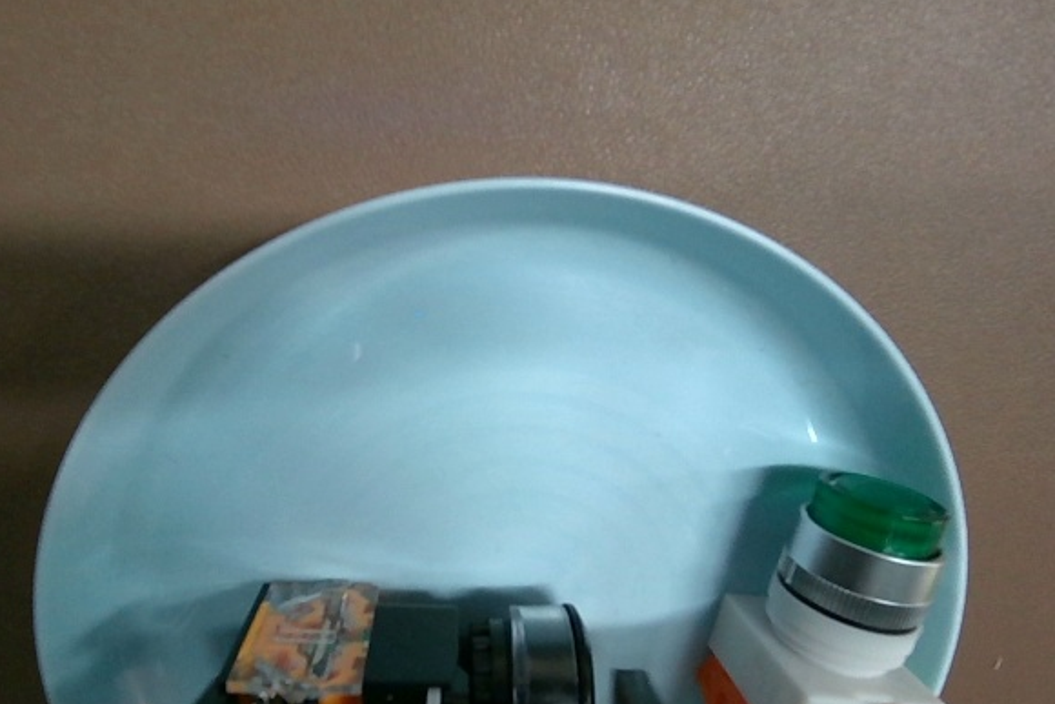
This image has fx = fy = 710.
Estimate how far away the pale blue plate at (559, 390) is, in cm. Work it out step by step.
Real size ≈ 16.3 cm
Edges: (55, 490), (939, 426)
Size in pixels = sqrt((939 - 55)^2 + (490 - 426)^2) = 886 px
Depth = focal length * real size / size in pixels = 710 * 16.3 / 886 = 13.1 cm
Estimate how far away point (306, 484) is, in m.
0.144
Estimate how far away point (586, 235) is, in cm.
12.9
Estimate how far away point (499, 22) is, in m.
0.121
